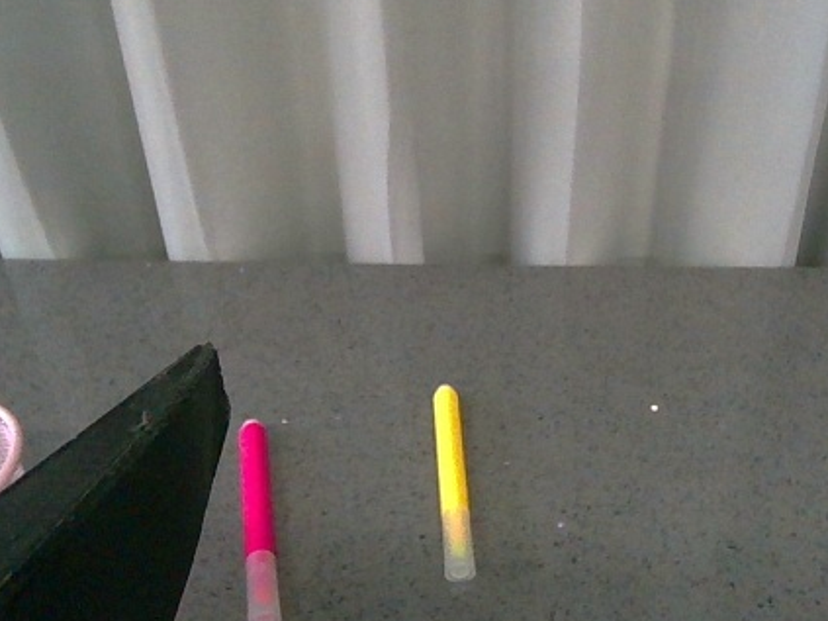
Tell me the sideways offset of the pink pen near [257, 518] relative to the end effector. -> left: 12.3 cm
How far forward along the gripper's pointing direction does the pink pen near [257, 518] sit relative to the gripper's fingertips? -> about 20.1 cm
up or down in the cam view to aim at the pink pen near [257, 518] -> down
